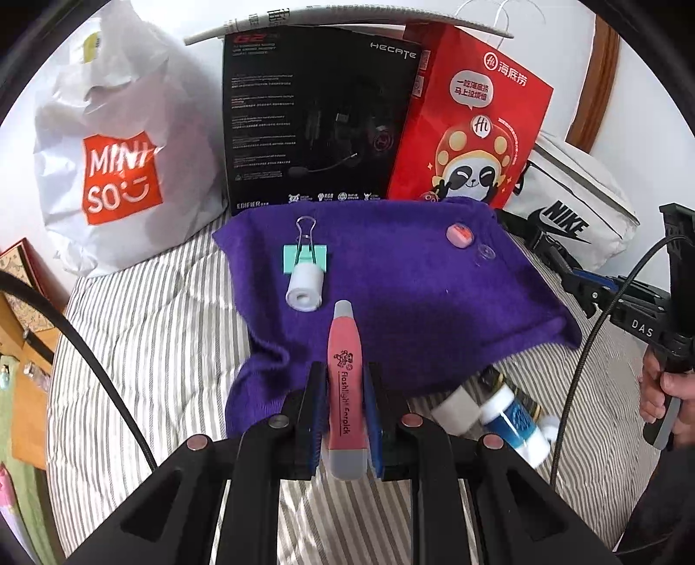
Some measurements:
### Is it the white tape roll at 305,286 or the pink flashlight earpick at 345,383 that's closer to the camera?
the pink flashlight earpick

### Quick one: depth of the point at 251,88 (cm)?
18.7 centimetres

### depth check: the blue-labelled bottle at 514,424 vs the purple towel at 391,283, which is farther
the purple towel

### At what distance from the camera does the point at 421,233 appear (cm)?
32.1 centimetres

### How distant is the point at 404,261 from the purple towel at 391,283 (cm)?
4.0 centimetres

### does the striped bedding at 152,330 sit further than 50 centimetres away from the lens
no

